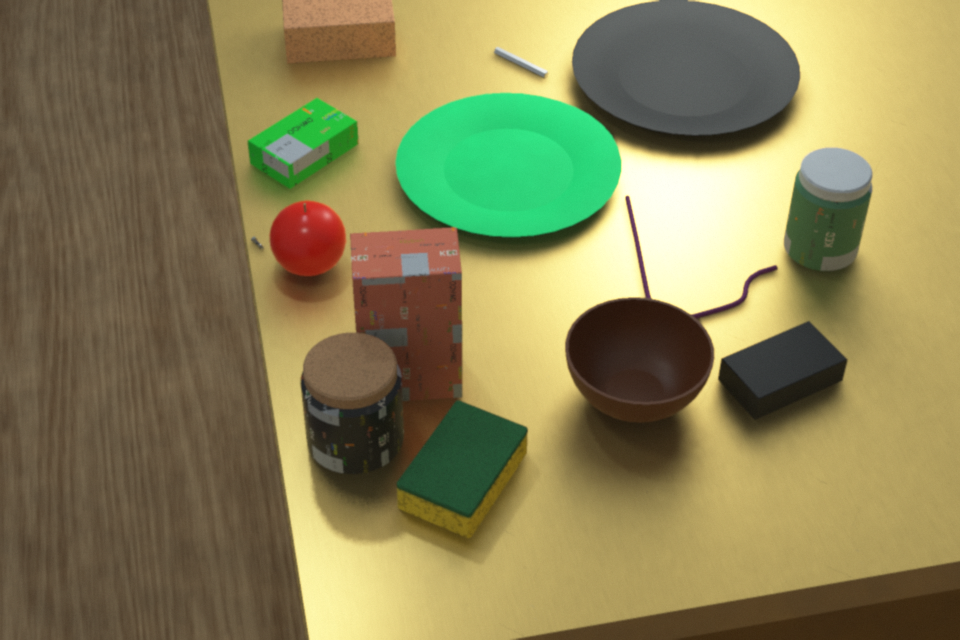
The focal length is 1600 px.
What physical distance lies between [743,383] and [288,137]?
0.579 m

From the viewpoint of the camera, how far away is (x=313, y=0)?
1.900 metres

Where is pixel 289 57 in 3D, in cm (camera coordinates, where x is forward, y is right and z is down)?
(188.8, -22.5, -31.0)

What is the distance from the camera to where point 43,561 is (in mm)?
2340

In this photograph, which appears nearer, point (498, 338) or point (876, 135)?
point (498, 338)

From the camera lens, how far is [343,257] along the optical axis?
165.5 centimetres

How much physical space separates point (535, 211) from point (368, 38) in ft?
1.122

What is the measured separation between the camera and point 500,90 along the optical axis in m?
1.859

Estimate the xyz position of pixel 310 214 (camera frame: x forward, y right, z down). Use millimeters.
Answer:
(1594, -169, -105)

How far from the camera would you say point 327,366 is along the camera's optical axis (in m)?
1.404

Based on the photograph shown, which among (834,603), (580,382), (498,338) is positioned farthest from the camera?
(498,338)

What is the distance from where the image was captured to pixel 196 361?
2.628m

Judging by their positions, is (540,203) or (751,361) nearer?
(751,361)

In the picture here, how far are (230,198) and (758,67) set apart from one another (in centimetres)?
130.3

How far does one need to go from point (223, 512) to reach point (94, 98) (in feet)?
3.569

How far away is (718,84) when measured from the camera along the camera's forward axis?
6.113ft

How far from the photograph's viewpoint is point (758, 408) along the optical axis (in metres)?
1.487
